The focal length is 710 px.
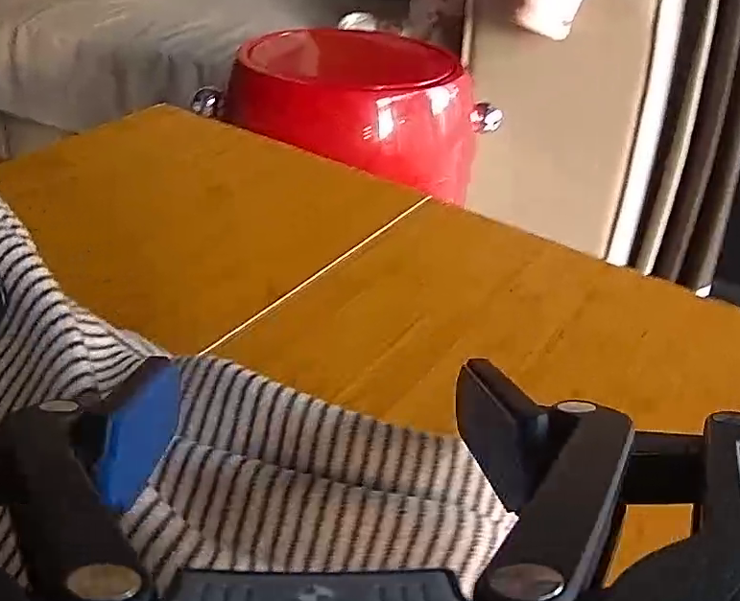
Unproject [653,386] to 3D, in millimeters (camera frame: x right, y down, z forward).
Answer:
(138, 45, 332)

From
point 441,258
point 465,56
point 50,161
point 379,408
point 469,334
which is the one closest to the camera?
point 379,408

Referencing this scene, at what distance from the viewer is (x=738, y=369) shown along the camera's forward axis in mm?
343

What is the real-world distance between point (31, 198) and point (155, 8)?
89.3cm

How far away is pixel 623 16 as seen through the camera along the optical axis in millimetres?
715

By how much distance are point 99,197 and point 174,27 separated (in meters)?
0.780

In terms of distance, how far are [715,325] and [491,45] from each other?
53.6cm

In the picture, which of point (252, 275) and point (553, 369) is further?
point (252, 275)

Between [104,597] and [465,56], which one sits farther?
[465,56]

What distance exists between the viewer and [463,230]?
1.464ft

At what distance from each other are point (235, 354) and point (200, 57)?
2.788 ft

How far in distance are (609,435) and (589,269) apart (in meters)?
0.343

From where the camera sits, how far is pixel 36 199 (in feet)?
1.435

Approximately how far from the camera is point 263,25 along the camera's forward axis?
1097 millimetres

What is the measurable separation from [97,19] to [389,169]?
2.871 ft

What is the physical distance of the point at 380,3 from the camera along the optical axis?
4.177ft

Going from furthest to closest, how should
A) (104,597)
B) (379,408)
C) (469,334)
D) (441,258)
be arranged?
1. (441,258)
2. (469,334)
3. (379,408)
4. (104,597)

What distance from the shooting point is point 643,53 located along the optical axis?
72.7 centimetres

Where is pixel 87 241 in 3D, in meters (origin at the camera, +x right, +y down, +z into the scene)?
(-0.167, -0.033, 0.402)

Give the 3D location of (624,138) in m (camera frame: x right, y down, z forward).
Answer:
(0.299, -0.181, 0.786)

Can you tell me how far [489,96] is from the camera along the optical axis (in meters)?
0.835

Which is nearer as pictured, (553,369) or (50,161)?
(553,369)

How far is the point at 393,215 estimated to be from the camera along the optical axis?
0.456 meters
